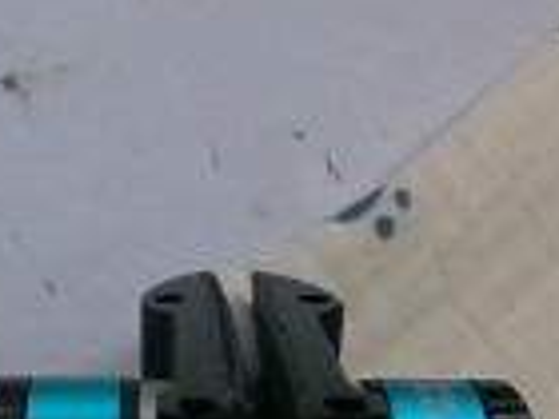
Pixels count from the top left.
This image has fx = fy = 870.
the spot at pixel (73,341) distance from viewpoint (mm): 127
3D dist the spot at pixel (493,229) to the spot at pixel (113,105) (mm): 70
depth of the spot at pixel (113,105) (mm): 159
